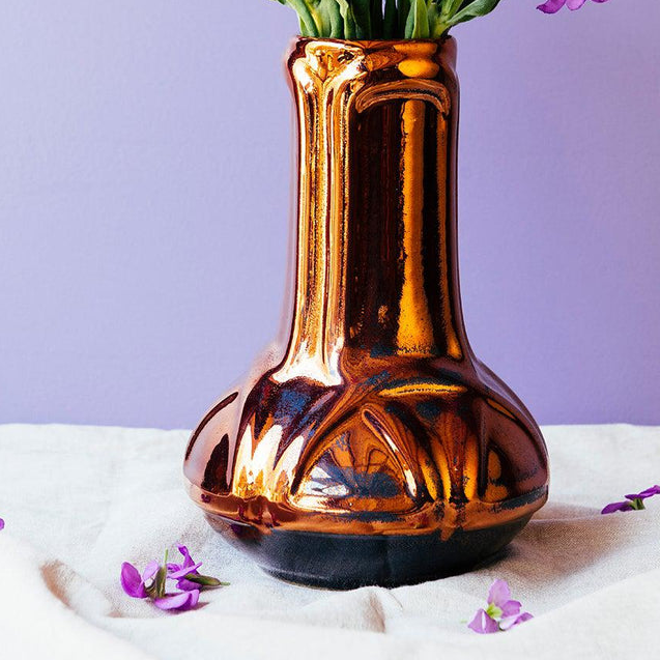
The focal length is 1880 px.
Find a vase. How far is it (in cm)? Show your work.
Location: (371, 352)
Endpoints: (363, 584), (379, 41)
Apparent size = sqrt((379 - 363)^2 + (584 - 41)^2) = 543 px
Physical size ≈ 22.5 cm
Depth = focal length * physical size / apparent size = 1880 * 22.5 / 543 = 77.9 cm
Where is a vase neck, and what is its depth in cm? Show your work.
Location: (375, 204)
Endpoints: (372, 356), (378, 46)
Apparent size = sqrt((378 - 372)^2 + (356 - 46)^2) = 310 px
Physical size ≈ 12.9 cm
Depth = focal length * physical size / apparent size = 1880 * 12.9 / 310 = 78.2 cm
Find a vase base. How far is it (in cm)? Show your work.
Location: (364, 553)
Endpoints: (211, 525), (497, 553)
Apparent size = sqrt((497 - 211)^2 + (553 - 525)^2) = 287 px
Physical size ≈ 11.9 cm
Depth = focal length * physical size / apparent size = 1880 * 11.9 / 287 = 78.0 cm
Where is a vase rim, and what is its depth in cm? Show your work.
Location: (379, 50)
Endpoints: (288, 48), (456, 52)
Apparent size = sqrt((456 - 288)^2 + (52 - 48)^2) = 168 px
Physical size ≈ 6.9 cm
Depth = focal length * physical size / apparent size = 1880 * 6.9 / 168 = 77.2 cm
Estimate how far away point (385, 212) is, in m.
0.781
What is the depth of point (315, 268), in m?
0.789
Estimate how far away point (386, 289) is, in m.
0.783
